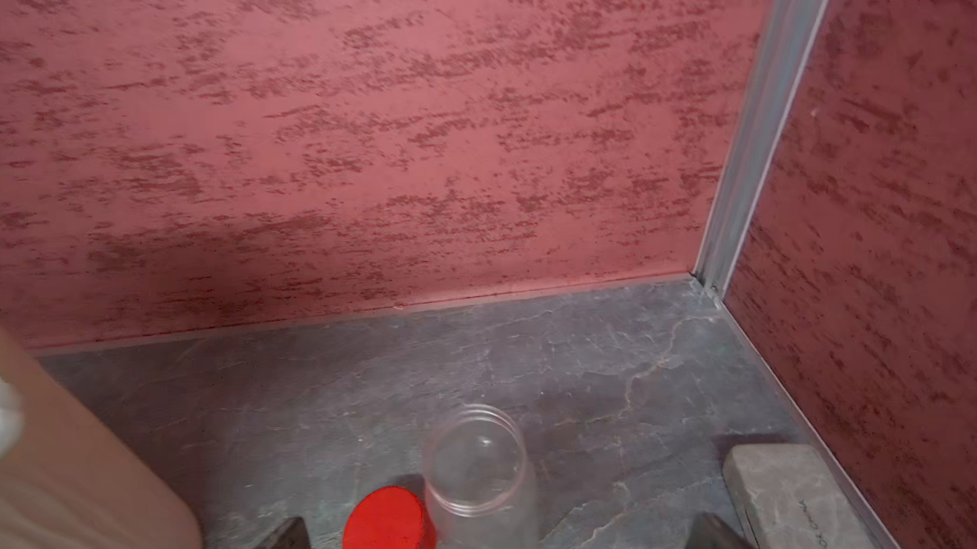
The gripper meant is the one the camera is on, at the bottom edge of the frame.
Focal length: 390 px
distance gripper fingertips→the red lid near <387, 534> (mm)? 241
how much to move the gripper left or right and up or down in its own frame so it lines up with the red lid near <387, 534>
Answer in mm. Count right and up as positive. (-84, -181)
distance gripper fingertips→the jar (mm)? 139
